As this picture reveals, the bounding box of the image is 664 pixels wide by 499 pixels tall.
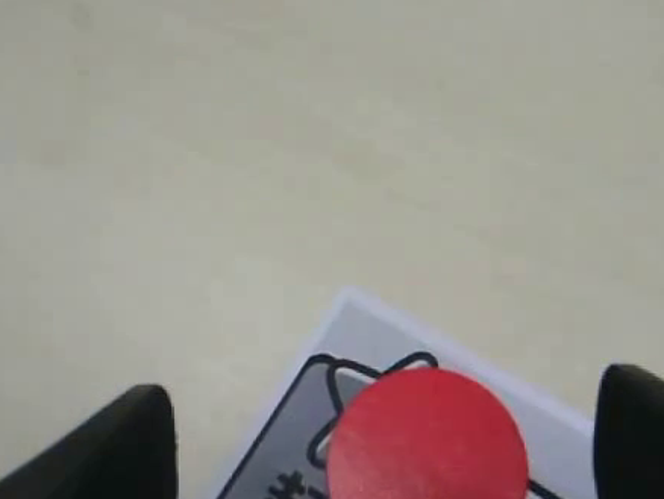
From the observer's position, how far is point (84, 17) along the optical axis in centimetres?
25.1

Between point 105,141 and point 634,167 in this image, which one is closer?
point 634,167

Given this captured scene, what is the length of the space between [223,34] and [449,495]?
169 millimetres

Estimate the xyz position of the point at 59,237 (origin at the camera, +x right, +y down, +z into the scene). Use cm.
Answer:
(-7.8, -0.3, 21.8)

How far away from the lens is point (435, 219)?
20.6 cm

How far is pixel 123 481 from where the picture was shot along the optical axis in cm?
9.8

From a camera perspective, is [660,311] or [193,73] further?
[193,73]

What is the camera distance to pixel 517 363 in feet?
0.614

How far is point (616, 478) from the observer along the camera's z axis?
10.9cm

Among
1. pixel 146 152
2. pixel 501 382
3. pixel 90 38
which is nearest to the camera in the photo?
pixel 501 382

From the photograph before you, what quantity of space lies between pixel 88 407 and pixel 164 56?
112mm

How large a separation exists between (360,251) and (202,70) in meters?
0.081

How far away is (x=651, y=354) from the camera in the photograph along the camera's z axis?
0.184 m

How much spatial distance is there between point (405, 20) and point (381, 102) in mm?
31

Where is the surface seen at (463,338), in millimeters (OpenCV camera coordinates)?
(34, 23, 191)

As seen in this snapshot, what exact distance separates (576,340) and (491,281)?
2.6 centimetres

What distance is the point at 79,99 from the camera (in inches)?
9.36

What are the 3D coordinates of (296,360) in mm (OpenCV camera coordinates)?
(-9, 29, 195)

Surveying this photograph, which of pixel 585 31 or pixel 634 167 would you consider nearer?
pixel 634 167

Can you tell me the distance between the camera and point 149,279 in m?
0.209

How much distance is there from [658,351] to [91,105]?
0.178 meters

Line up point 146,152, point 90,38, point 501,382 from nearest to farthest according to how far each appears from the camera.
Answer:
point 501,382 < point 146,152 < point 90,38

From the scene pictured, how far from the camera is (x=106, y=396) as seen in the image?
0.645 ft
